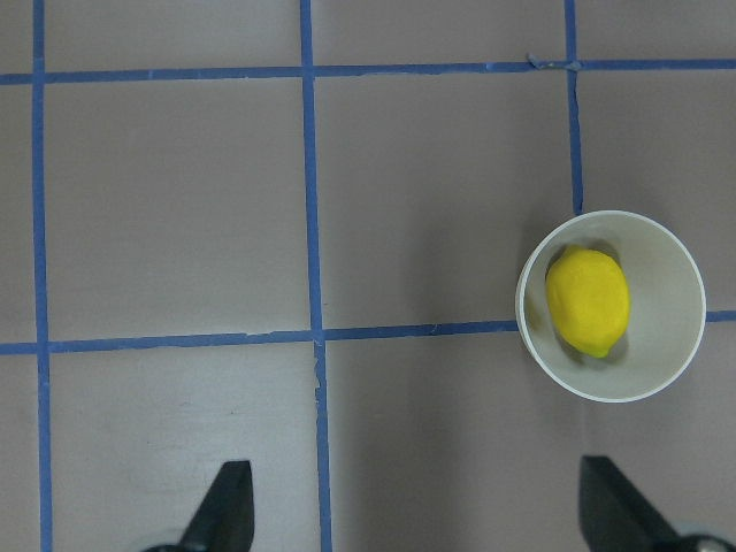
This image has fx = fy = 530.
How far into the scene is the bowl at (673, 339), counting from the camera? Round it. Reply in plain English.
The bowl at (673, 339) sits 44 cm from the camera.

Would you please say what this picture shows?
It shows a gripper's view of a greyish surface marked with a blue tape grid, where a white bowl-like container holds a yellow, lemon-like object.

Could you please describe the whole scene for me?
A round white container holding a yellow, lemon-like object sits on the right side of a plain greyish surface. Strips of blue tape divide the surface into a grid of rectangles. Two dark gripper fingers are partly visible along the bottom edge.

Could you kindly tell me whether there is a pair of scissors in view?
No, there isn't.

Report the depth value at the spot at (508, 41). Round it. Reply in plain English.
The z-distance from the camera to the spot at (508, 41) is 49 cm.

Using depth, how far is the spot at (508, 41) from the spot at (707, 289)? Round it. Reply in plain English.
The distance of the spot at (508, 41) from the spot at (707, 289) is about 30 cm.

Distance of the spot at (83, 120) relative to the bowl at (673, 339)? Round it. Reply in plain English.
The actual distance between the bowl at (673, 339) and the spot at (83, 120) is close to 54 cm.

